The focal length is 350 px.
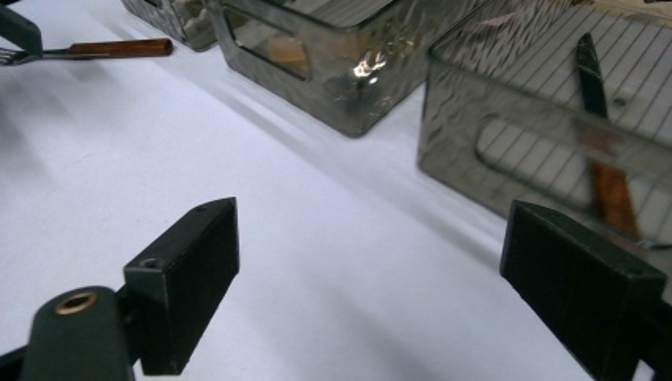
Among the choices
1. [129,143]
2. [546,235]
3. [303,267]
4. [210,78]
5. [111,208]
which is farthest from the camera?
[210,78]

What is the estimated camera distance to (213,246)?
82 millimetres

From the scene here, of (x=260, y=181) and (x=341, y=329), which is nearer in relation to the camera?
(x=341, y=329)

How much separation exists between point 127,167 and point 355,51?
17.2cm

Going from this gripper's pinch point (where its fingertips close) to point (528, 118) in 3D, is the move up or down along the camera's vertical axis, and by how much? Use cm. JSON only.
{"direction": "up", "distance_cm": 3.5}

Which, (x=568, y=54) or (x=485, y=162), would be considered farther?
(x=568, y=54)

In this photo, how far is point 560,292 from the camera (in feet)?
0.255

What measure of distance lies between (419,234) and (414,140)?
6.9 cm

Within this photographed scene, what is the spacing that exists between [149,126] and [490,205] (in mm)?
241

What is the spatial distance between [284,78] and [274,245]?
11.8 cm

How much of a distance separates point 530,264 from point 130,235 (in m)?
0.203

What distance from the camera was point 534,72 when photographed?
253 mm

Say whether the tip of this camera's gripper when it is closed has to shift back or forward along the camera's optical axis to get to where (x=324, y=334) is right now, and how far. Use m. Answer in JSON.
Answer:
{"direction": "forward", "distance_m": 0.045}

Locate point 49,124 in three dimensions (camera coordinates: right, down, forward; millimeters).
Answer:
(-227, -52, 271)

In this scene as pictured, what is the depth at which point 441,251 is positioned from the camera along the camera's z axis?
176 millimetres

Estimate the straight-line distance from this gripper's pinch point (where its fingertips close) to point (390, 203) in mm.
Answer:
86

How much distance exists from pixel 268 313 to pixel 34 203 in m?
0.181

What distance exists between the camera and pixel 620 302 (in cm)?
6.3

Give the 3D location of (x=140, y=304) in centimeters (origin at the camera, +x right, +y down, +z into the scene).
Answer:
(-3.6, 2.1, 6.4)

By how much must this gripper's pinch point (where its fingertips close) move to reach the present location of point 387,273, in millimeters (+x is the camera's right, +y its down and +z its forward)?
(17, 35, 59)

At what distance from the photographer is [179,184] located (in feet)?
0.720

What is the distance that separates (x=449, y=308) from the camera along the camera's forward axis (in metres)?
0.159

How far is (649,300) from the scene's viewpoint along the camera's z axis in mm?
63

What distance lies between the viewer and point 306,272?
176 mm

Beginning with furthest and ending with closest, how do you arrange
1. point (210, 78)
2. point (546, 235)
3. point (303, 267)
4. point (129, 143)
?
1. point (210, 78)
2. point (129, 143)
3. point (303, 267)
4. point (546, 235)

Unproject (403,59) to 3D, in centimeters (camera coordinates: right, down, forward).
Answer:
(4.3, -8.3, 21.7)

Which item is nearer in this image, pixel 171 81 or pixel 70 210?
pixel 70 210
